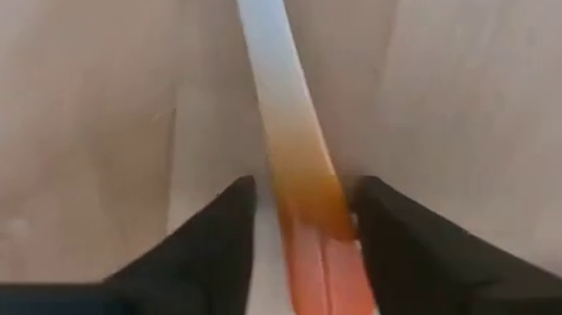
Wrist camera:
**Question:** What vertical jog, in the gripper's frame, puts the fingertips in line with the white-to-orange plastic utensil handle at (281, 125), in inches?
**Answer:** 1.1 inches up.

**Question:** how far is the white-to-orange plastic utensil handle at (281, 125) off the gripper centerline, left or right, in inches?
**Answer:** 0.2 inches to the left.

**Question:** Distance of the white-to-orange plastic utensil handle at (281, 125) from the lens, in inches?
**Answer:** Roughly 3.4 inches.

